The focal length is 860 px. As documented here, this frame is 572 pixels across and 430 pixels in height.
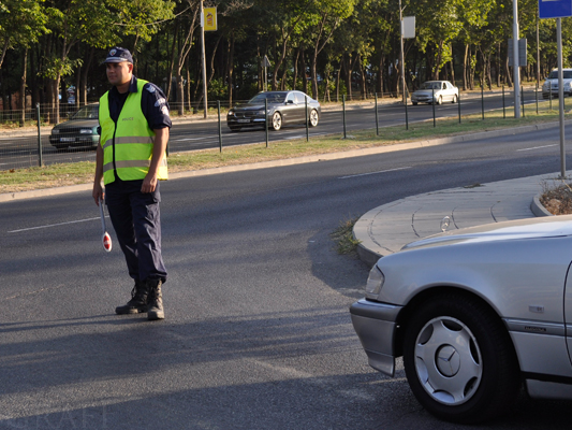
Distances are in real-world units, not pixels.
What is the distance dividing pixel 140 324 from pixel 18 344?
0.93 m

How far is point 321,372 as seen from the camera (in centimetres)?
520

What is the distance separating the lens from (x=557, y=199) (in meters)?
11.1

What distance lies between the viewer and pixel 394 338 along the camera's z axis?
4.49 metres

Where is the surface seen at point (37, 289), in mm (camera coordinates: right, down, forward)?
(-2272, 681, 7782)

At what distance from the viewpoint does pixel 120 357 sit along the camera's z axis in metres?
5.59

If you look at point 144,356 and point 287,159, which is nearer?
point 144,356

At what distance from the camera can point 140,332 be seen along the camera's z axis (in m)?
6.23

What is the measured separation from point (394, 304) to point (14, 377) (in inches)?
94.1

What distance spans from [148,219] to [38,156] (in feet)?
49.4

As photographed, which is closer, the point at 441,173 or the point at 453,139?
the point at 441,173

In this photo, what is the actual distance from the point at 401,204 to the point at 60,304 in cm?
614

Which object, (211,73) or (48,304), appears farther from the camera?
(211,73)

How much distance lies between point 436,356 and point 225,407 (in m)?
1.16

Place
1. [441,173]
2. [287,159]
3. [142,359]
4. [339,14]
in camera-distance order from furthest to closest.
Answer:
[339,14]
[287,159]
[441,173]
[142,359]

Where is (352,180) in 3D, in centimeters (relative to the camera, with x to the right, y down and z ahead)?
(130, -68, 1683)

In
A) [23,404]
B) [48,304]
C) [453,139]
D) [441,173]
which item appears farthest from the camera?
[453,139]

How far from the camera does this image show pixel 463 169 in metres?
17.8

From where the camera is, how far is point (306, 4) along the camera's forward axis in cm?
5426

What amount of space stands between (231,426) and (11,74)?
59.3 meters

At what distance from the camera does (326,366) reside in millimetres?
5331

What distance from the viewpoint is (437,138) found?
26496mm

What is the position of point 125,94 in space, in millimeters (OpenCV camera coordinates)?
(-1216, -912, 6456)
